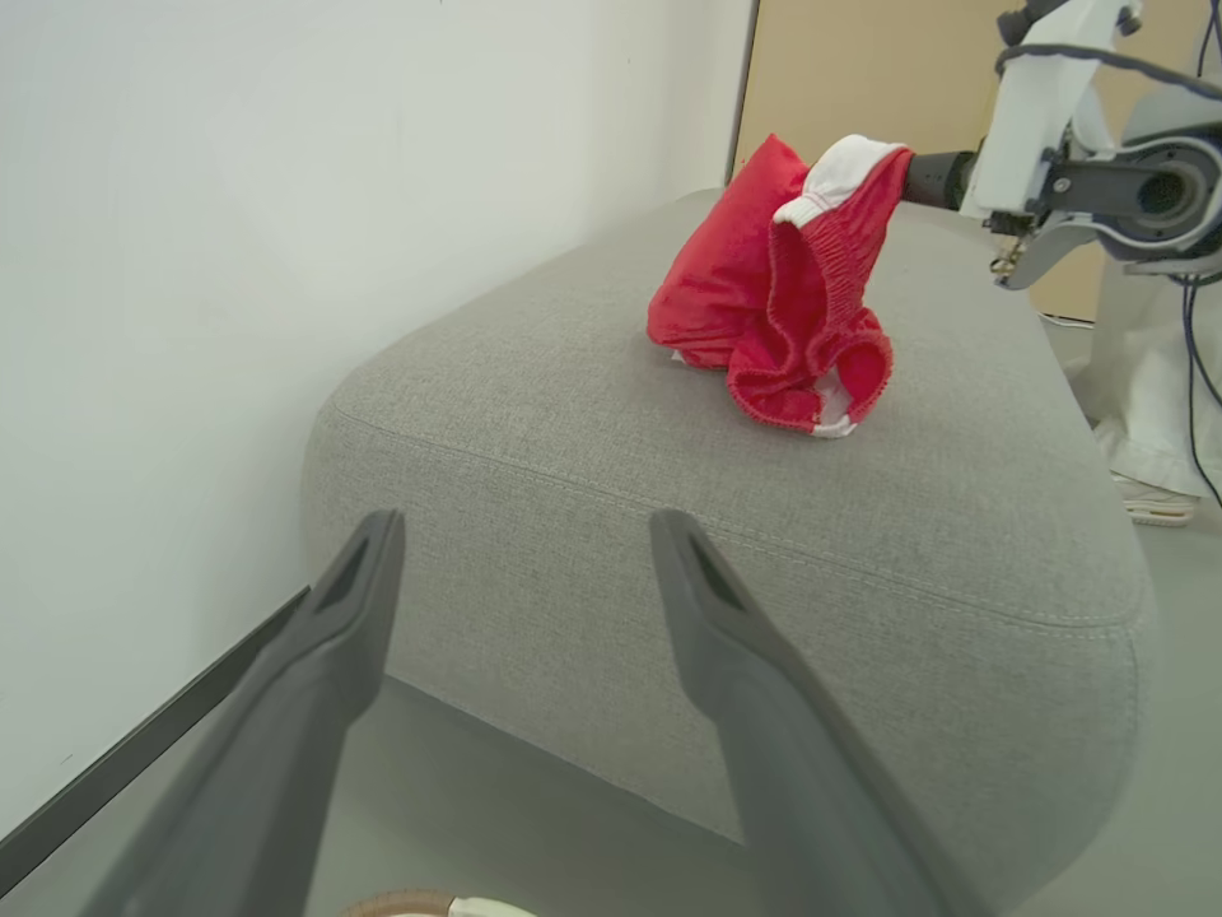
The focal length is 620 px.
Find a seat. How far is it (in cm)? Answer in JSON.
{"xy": [744, 536], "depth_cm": 31.8}
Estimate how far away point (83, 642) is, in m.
0.46
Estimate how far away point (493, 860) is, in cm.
47.2
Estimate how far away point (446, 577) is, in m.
0.39
